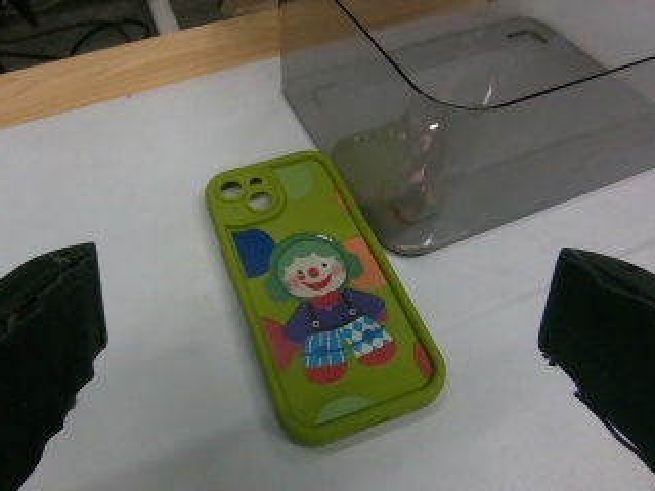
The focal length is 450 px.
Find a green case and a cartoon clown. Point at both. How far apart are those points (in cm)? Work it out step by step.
Green case: pixel (351, 361), depth ~ 19.4 cm
Cartoon clown: pixel (336, 322), depth ~ 20.4 cm
Gap in the image plane ~ 1.6 cm
Depth gap = 20.4 - 19.4 = 1.0 cm
Distance = sqrt(gap in the image plane**2 + depth gap**2) = sqrt(1.6**2 + 1.0**2) = 1.9 cm
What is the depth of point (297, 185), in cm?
25.0
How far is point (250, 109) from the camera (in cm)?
30.1
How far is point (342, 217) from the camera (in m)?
0.24
